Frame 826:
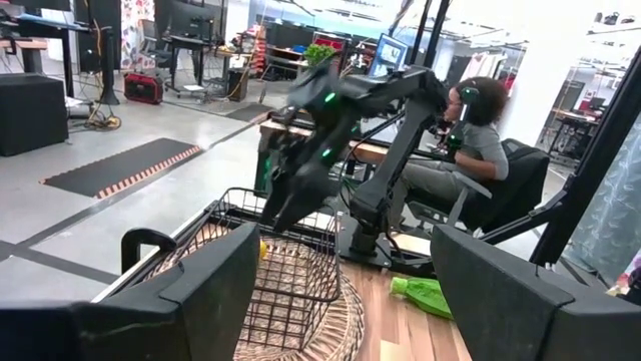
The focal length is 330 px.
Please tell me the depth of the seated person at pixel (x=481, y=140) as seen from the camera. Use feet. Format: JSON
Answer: {"result_ft": 5.1}
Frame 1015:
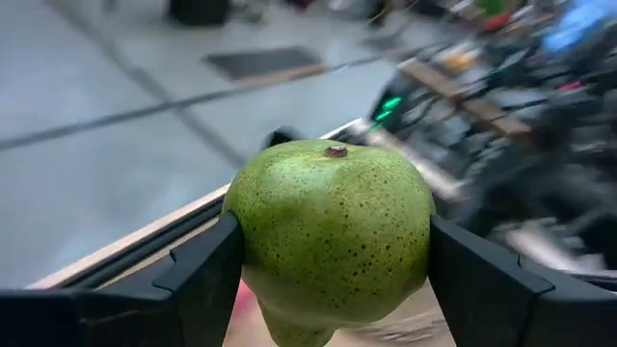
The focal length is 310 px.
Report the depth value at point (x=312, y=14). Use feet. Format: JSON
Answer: {"result_ft": 15.4}
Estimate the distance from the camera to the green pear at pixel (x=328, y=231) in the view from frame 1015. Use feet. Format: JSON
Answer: {"result_ft": 0.3}
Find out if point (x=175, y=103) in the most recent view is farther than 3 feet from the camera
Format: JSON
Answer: {"result": true}
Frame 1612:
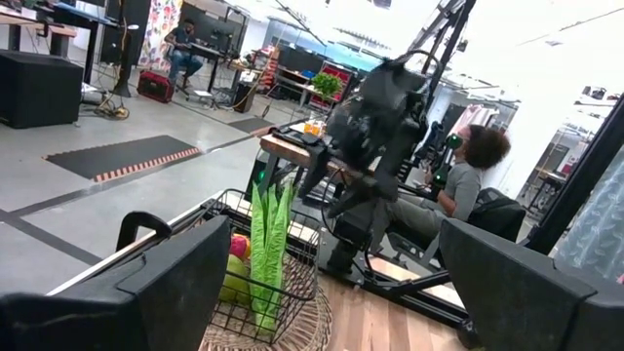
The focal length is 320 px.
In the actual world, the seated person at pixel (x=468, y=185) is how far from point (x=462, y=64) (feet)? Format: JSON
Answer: {"result_ft": 12.2}
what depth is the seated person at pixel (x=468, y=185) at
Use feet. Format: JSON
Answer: {"result_ft": 5.7}
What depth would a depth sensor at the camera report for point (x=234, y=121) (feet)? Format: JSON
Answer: {"result_ft": 16.4}
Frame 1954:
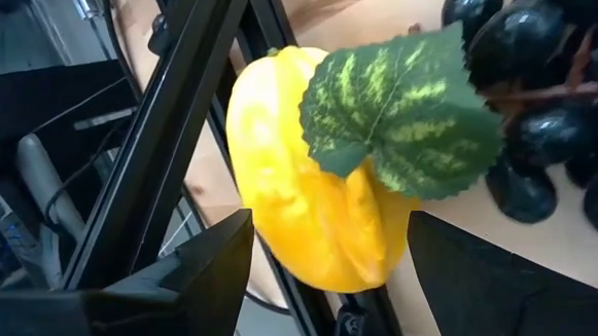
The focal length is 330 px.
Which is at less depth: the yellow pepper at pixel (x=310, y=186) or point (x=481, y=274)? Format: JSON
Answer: {"result": "point (x=481, y=274)"}
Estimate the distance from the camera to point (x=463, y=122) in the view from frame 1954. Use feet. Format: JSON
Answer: {"result_ft": 0.2}
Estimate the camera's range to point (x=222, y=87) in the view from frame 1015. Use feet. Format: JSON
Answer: {"result_ft": 7.8}
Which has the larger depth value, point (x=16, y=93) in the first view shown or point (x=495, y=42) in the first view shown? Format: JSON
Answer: {"result": "point (x=495, y=42) in the first view shown"}
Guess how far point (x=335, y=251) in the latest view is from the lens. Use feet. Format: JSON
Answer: {"result_ft": 0.4}
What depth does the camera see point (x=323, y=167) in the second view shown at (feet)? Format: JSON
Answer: {"result_ft": 0.3}
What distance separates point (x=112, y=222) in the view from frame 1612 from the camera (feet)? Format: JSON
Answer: {"result_ft": 6.3}
